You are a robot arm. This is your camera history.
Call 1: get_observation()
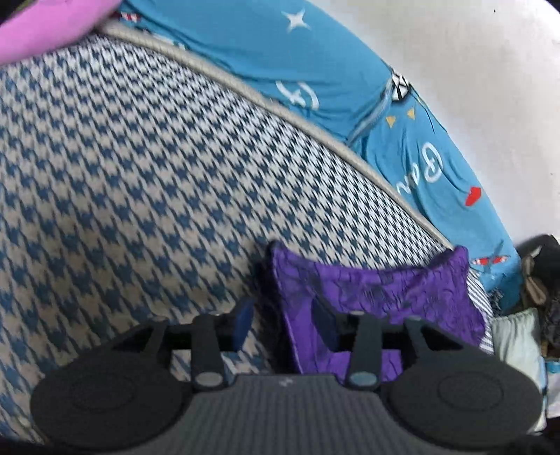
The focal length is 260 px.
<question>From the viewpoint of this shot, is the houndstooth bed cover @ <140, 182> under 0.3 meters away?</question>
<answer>yes</answer>
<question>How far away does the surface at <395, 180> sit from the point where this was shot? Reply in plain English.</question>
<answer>0.483 meters or so.</answer>
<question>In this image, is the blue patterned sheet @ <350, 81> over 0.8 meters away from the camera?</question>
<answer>no</answer>
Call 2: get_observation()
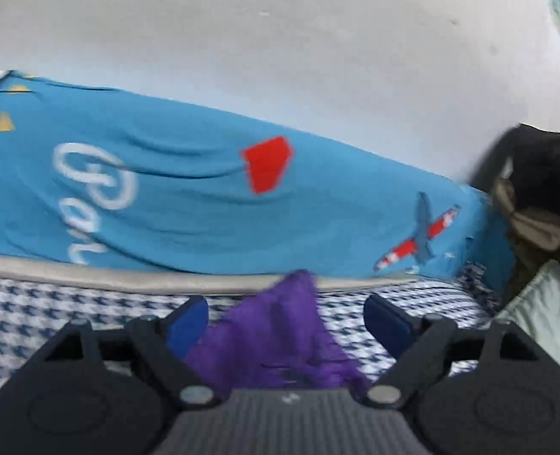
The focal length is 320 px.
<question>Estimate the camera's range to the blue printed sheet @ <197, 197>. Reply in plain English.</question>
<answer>It's 0.315 meters away.</answer>
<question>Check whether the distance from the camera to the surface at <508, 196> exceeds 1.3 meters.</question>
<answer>no</answer>
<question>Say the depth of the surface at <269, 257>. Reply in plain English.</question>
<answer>0.379 meters, roughly.</answer>
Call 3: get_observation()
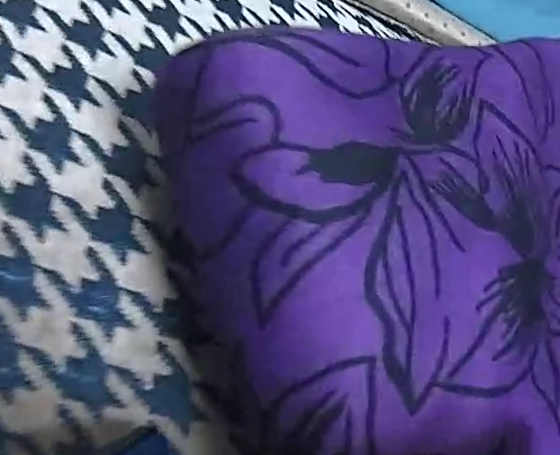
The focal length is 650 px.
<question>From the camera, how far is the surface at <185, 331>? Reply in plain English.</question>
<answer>The camera is 0.176 meters from the surface at <185, 331>.</answer>
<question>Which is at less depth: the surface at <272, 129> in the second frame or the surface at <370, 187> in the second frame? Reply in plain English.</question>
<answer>I'd say the surface at <272, 129> in the second frame.</answer>
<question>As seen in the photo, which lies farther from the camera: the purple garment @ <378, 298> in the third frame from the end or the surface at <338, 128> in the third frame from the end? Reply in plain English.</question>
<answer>The surface at <338, 128> in the third frame from the end is further.</answer>
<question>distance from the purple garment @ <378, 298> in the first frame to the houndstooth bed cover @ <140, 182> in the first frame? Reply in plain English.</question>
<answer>0.282 meters or so.</answer>
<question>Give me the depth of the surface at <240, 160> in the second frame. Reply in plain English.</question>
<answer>The camera is 0.324 meters from the surface at <240, 160> in the second frame.</answer>
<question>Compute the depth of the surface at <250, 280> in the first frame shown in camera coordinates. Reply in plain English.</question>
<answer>The depth is 0.225 meters.</answer>
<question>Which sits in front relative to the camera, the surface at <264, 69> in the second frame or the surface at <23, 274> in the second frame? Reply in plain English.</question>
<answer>It looks like the surface at <23, 274> in the second frame is nearer.</answer>
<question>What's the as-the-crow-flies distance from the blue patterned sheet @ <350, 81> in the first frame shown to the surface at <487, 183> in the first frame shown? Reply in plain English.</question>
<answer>Around 0.521 meters.</answer>
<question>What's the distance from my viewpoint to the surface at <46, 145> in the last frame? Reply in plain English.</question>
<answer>Looks like 0.178 meters.</answer>
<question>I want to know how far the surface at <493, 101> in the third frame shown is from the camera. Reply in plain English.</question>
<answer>Approximately 0.203 meters.</answer>
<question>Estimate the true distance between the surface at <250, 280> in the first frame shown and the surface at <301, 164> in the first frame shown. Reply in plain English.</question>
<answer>I'd say 0.185 meters.</answer>
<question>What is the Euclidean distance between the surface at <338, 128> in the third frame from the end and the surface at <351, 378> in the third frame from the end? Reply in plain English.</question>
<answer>Just about 0.424 meters.</answer>
